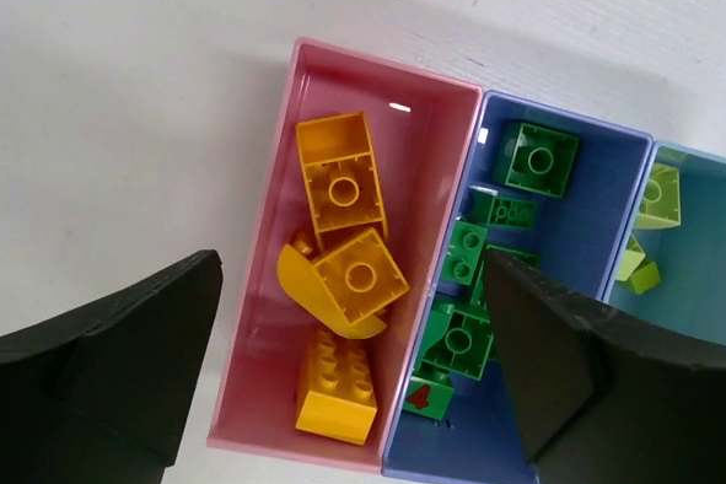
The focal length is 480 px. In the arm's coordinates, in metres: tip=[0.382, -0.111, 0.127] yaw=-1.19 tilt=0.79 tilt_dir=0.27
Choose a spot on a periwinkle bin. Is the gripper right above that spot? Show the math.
Periwinkle bin: at (468, 450)
Going straight down, the gripper lands at: (338, 229)
Gap right in the image: about 0.060 m
Gap up in the image: about -0.108 m
Image right, in the arm's axes = (cos(yaw), sin(yaw)) = (cos(-1.19), sin(-1.19)) = (0.372, -0.928)
Image up, in the arm's axes = (-sin(yaw), cos(yaw)) = (0.928, 0.372)
Move = gap right * image right + gap up * image up = 0.060 * (0.372, -0.928) + (-0.108) * (0.928, 0.372) = (-0.078, -0.096) m
New position = tip + move = (0.382, -0.111) + (-0.078, -0.096) = (0.304, -0.207) m
Length of the move = sqrt((-0.078)^2 + (-0.096)^2) = 0.124 m
Lined up (within 0.02 m)? 0.124 >= 0.02, so no
